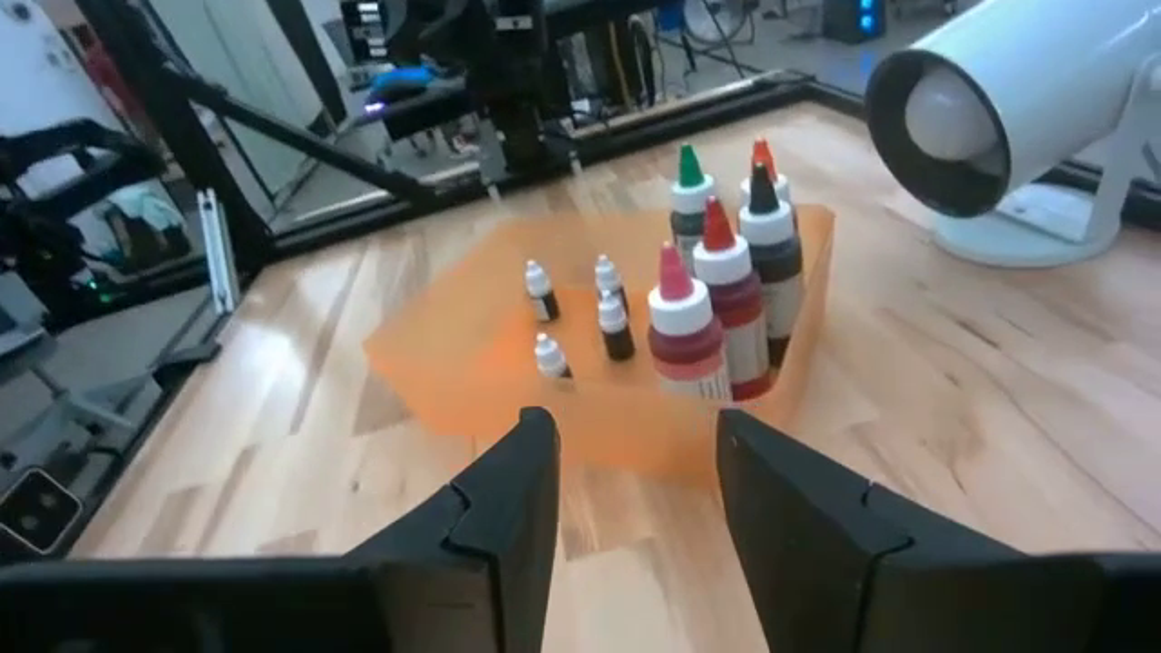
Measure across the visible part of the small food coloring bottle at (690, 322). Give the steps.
Real span ≈ 3.0 cm
Edge pixels: (650, 328), (717, 319)
Span in the image = √((717 − 650)² + (328 − 319)²) = 68 px
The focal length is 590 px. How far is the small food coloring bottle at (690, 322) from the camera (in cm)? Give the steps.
Depth = focal length × real span / span in the image = 590 × 3.0 / 68 = 26.0 cm
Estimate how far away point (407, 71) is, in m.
1.176
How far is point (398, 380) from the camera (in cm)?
35.4
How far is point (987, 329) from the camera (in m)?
0.333
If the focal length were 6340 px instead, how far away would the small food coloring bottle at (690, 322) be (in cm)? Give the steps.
Depth = focal length × real span / span in the image = 6340 × 3.0 / 68 = 279.7 cm
